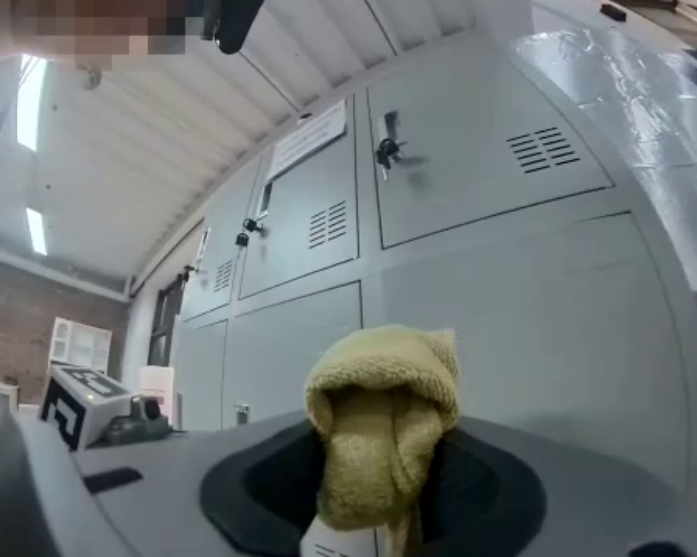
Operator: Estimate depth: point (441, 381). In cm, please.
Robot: 6.9 centimeters.
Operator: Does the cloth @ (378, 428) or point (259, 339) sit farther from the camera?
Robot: Point (259, 339).
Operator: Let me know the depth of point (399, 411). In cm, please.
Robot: 7.1 centimeters.
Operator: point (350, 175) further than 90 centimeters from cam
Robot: No.
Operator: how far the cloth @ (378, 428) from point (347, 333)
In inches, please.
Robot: 7.7 inches.
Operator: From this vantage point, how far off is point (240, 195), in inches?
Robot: 23.4 inches.
